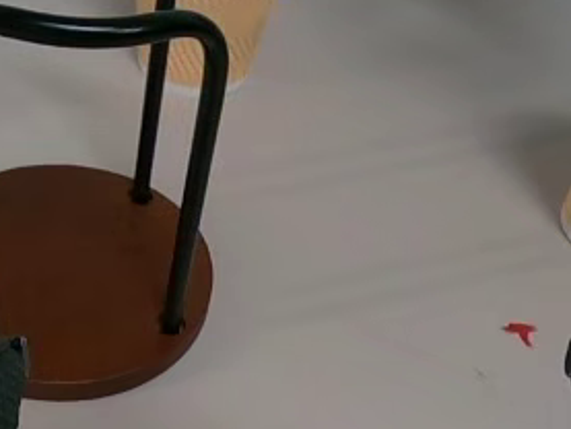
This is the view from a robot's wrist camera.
Looking through the camera, point (429,31) is about 46.2 centimetres away.
The segment joining point (429,31) and point (256,19) has a length of 13.6 centimetres.
The distance between the lens and point (256,19) is 36.1 centimetres.
The direct distance between point (258,298) and point (388,46) works out to 19.9 centimetres.
Point (58,427) lies at roughly 24.0 centimetres from the camera.
Of point (258,298) and point (388,46), nearest the camera position is point (258,298).
Seen from the camera, of point (504,141) and point (415,265) the further one is point (504,141).
